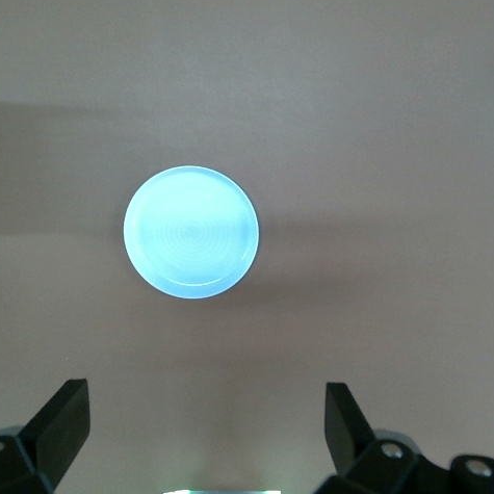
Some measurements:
> Is the plate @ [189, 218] positioned less than 70 centimeters from the arm's fingertips? Reply YES or NO.
YES
